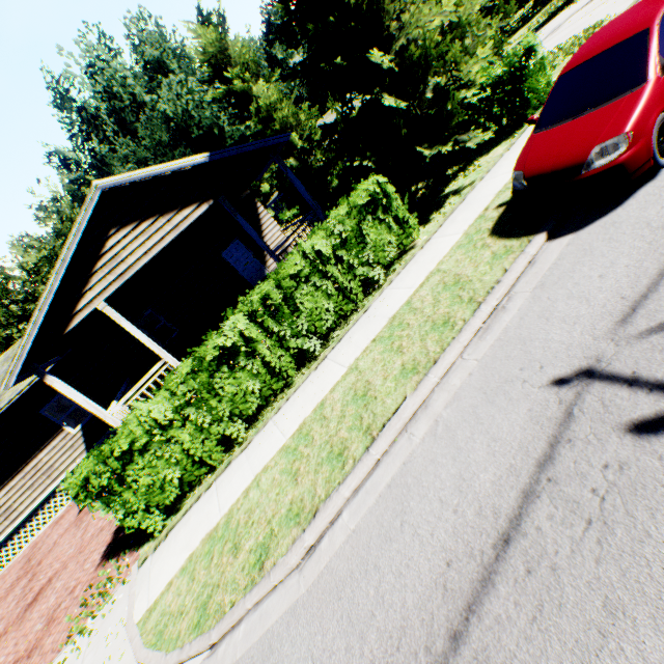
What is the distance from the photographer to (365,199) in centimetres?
790

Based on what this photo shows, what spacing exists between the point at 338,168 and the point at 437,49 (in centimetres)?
1208

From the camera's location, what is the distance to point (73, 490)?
20.4 feet

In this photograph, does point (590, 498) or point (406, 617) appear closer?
point (590, 498)

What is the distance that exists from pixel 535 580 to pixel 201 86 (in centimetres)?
5391

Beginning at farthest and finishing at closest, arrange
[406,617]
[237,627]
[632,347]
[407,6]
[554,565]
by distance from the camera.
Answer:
[407,6] → [237,627] → [632,347] → [406,617] → [554,565]

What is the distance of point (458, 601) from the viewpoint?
276cm

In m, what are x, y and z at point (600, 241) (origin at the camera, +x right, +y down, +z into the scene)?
(3.71, -1.26, 4.59)

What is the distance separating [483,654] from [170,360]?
10747 mm

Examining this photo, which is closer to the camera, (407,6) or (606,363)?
(606,363)

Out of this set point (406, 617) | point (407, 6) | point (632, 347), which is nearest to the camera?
point (406, 617)

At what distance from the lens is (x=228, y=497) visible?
6.06 metres

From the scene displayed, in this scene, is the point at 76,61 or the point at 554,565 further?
the point at 76,61

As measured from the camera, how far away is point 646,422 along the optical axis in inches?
109

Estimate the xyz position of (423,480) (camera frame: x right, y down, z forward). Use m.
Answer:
(1.05, 1.69, 3.78)

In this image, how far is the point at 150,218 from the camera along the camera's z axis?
33.7 feet

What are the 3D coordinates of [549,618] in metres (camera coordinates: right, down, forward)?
(1.53, 2.02, 2.34)

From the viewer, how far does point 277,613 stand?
3797 mm

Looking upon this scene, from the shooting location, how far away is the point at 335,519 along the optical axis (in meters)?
4.23

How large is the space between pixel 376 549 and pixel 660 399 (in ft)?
9.86

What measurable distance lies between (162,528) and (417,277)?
776 cm

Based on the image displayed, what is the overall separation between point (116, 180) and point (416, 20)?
29.4ft

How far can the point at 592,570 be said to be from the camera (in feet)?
7.75
